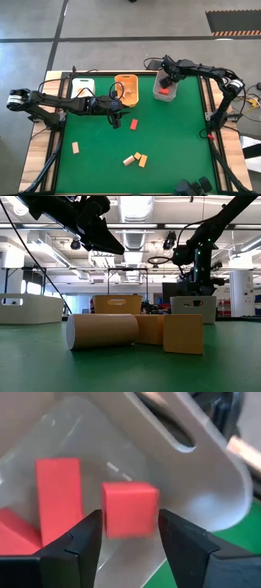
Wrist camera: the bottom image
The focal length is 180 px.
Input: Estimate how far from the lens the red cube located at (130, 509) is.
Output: 4.1 in
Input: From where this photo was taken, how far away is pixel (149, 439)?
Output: 5.1 in
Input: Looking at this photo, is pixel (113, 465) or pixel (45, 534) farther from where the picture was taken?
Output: Pixel (113, 465)
